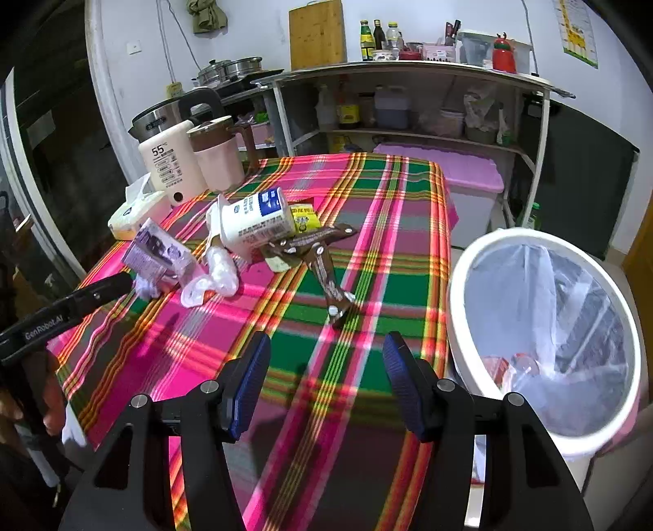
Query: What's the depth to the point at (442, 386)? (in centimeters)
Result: roughly 7.3 centimeters
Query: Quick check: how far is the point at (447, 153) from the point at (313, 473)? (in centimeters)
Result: roughly 112.1 centimeters
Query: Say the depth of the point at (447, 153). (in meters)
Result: roughly 0.880 meters
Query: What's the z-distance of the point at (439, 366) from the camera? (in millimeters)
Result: roughly 150 millimeters
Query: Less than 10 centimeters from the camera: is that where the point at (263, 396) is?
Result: no
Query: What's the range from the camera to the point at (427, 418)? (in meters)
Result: roughly 0.064 meters
